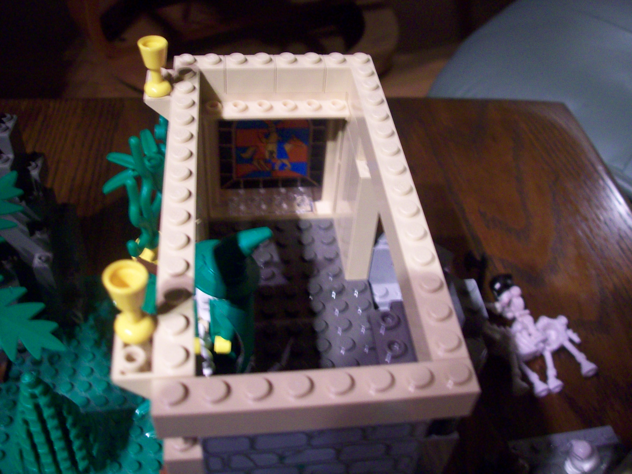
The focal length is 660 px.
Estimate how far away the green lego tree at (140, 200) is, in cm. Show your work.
Edges: (143, 130), (134, 257)
True size: about 4.5 cm
Size in pixels = sqrt((143 - 134)^2 + (257 - 130)^2) = 127 px
Distance from the camera = focal length * true size / size in pixels = 660 * 4.5 / 127 = 23.4 cm
